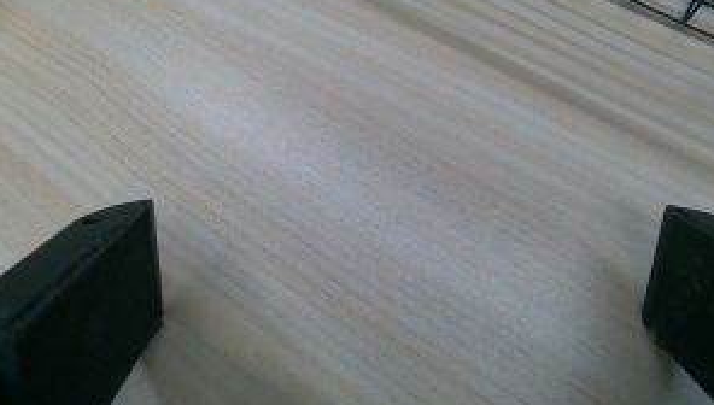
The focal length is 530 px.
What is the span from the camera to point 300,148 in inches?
4.45

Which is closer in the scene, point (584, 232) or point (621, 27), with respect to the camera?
point (584, 232)

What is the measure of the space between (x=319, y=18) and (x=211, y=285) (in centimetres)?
7.1

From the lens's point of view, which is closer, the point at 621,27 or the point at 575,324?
the point at 575,324

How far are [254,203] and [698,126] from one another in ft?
0.32

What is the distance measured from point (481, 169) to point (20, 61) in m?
0.11

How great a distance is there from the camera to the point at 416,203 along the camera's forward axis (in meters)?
0.11

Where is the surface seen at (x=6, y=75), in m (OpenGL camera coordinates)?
(-0.083, 0.030, -0.121)

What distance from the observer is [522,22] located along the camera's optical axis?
129 mm

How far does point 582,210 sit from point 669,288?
29 millimetres

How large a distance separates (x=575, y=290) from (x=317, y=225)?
0.167ft

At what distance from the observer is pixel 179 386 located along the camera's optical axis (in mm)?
92

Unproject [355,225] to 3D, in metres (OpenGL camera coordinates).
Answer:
(0.000, -0.004, -0.105)

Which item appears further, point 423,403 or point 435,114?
point 435,114

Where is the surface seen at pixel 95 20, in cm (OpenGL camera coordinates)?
(-6.6, 4.6, -12.9)

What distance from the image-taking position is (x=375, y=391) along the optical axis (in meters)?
0.09

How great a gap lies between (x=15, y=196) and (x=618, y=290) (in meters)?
0.12

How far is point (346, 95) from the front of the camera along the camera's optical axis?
0.12 metres

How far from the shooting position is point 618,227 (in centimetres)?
10.6

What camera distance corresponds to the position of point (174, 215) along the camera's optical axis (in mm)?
106

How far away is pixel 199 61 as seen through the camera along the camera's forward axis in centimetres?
12.3
